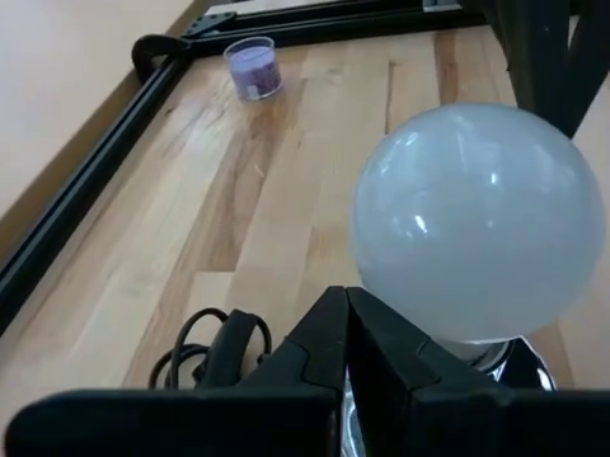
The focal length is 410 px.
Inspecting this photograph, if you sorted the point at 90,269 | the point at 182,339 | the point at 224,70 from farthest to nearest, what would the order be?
1. the point at 224,70
2. the point at 90,269
3. the point at 182,339

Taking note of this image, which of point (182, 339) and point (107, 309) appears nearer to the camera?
point (182, 339)

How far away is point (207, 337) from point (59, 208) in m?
0.18

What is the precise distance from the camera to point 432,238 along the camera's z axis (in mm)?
98

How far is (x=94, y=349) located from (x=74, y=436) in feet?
0.80

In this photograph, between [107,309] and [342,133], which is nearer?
[107,309]

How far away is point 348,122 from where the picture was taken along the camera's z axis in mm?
357

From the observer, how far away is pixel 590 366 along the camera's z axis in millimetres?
188

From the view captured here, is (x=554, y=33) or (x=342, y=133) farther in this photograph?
(x=342, y=133)

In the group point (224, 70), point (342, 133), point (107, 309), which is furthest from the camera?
point (224, 70)

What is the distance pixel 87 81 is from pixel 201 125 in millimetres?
224

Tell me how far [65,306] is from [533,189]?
28.4 centimetres

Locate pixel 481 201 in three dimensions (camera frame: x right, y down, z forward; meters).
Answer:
(0.041, -0.006, 0.094)

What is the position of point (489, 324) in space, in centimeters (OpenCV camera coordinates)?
(4.5, 2.4, 10.0)

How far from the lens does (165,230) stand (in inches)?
12.04

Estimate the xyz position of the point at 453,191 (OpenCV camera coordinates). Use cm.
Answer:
(3.5, -0.9, 9.7)

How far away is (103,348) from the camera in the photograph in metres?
0.24

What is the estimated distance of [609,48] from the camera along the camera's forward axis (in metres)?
0.11

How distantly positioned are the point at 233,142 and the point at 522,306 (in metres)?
0.31

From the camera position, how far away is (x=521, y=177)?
0.09m

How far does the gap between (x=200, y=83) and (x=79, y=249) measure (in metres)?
0.24

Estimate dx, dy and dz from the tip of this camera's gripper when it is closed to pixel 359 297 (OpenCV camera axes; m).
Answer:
(0.002, -0.004, -0.014)

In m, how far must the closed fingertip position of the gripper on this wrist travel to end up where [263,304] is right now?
0.14

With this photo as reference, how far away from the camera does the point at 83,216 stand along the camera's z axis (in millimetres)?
334

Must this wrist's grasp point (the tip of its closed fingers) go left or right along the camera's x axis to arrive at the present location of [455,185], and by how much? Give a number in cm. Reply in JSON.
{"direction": "right", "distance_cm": 2.5}

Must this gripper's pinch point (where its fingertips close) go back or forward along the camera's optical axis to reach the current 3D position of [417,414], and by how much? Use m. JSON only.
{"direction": "back", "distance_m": 0.054}

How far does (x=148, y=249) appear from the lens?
0.29 m
